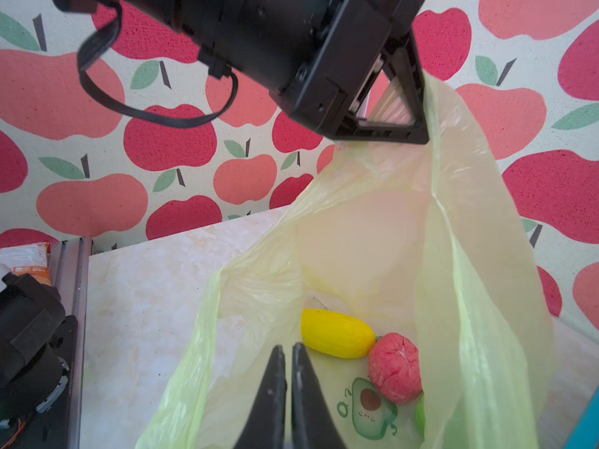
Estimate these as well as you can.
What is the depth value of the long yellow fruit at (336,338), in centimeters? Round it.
35
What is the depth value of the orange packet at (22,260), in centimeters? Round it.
40
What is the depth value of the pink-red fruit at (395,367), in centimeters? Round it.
32
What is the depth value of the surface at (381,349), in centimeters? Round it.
34
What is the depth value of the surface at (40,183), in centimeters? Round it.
44
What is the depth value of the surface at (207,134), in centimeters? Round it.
56
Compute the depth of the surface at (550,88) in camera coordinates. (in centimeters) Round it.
45
